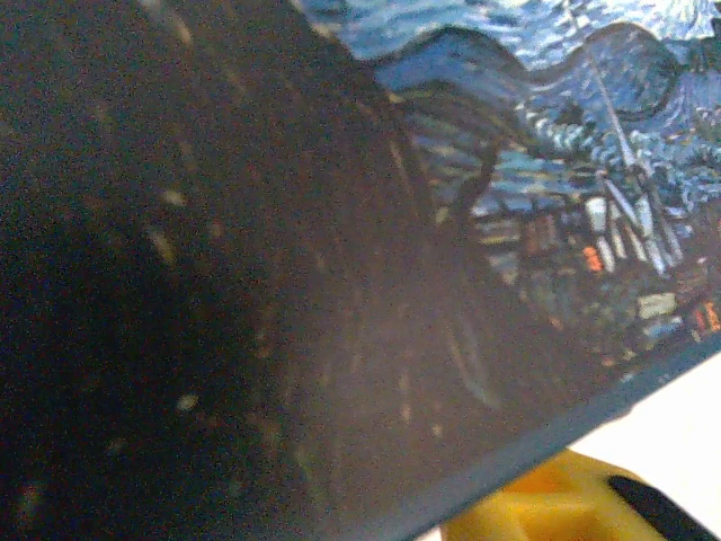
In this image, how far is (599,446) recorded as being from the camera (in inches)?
5.95

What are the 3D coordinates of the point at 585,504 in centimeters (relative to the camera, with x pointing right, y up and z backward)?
(3.0, -3.1, -5.8)

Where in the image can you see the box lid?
(563, 169)

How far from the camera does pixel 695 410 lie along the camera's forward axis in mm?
189

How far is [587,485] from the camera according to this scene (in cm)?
6.2

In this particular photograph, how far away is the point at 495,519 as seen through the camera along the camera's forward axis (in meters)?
0.055

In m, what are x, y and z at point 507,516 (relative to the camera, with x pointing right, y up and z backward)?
(0.019, -0.031, -0.056)

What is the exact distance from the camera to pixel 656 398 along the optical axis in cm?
17.7

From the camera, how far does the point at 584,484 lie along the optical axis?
6.2cm

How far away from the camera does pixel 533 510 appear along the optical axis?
58mm

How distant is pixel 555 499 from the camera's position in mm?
59
